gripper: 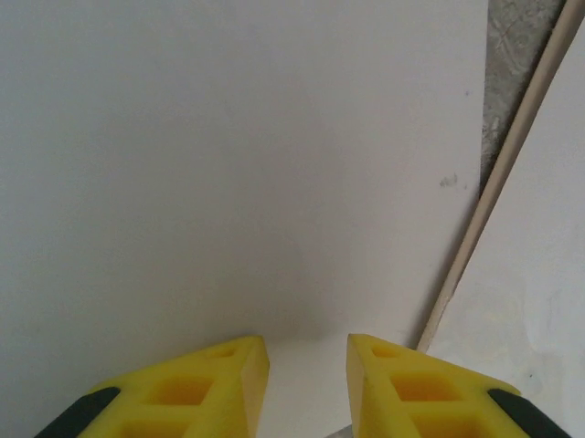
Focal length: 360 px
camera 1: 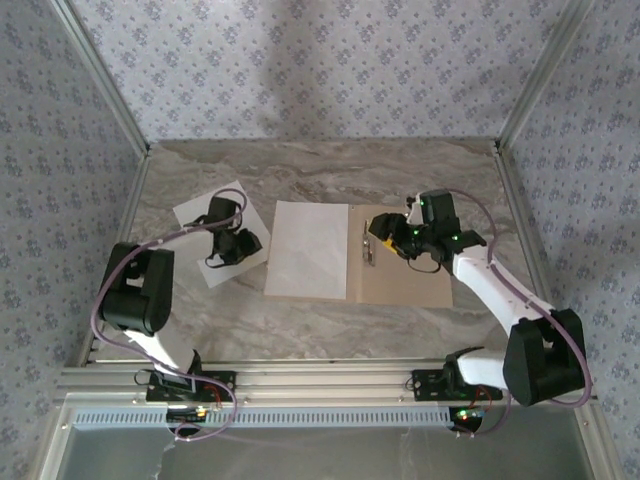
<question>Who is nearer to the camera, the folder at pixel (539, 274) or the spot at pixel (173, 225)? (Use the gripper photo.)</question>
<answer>spot at pixel (173, 225)</answer>
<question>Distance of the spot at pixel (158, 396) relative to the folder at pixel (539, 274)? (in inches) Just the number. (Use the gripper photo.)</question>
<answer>5.3</answer>
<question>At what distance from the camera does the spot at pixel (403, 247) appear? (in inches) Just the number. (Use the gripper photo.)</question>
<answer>4.0</answer>
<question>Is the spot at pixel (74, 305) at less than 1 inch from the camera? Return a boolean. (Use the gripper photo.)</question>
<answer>false</answer>
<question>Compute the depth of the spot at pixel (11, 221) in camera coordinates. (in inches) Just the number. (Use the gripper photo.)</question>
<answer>2.5</answer>
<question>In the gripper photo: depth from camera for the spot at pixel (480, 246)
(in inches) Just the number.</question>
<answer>4.5</answer>
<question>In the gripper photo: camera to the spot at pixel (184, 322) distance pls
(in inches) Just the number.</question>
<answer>3.2</answer>
